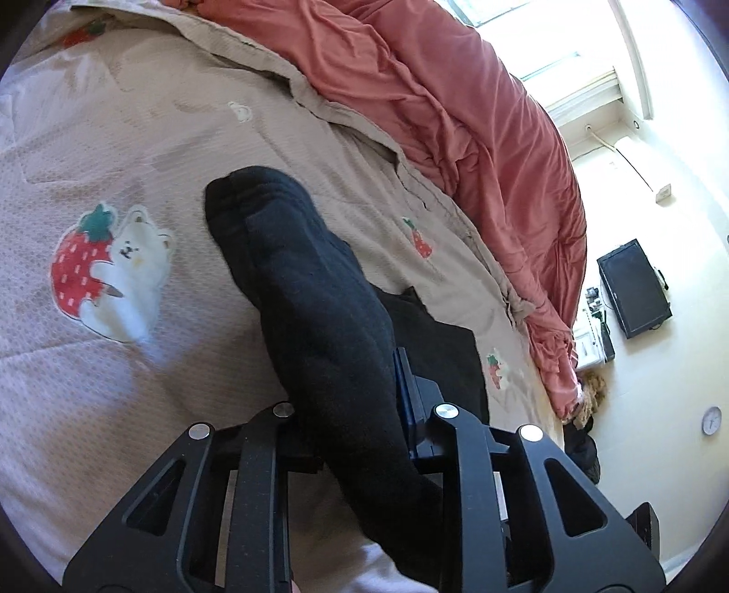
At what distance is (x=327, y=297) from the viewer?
81mm

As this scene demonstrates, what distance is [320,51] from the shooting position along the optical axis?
302mm

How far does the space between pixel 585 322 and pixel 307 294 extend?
2.251 m

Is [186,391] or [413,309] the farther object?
[413,309]

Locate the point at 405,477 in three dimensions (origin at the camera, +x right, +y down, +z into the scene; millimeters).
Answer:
(11, 49, 62)

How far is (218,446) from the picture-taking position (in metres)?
0.064

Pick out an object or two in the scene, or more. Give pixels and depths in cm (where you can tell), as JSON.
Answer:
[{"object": "beige cover", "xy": [114, 137]}, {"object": "dark screen", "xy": [634, 288]}, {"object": "crumpled pink duvet", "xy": [456, 114], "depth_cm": 46.3}, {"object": "black garment", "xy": [310, 292], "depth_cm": 7.8}]

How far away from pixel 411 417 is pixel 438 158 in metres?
0.586

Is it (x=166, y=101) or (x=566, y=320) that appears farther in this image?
(x=566, y=320)

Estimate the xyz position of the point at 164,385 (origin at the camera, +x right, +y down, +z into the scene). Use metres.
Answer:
(-0.111, 0.052, 0.120)

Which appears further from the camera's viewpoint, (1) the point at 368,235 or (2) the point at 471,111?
(2) the point at 471,111

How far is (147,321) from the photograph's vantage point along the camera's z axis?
0.126 m

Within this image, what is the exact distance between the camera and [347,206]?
31.6 cm

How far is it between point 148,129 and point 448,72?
514mm

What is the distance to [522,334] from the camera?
77.3cm

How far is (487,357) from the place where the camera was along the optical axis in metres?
0.475

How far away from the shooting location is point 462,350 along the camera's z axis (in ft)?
1.190

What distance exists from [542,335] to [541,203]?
1.505 ft
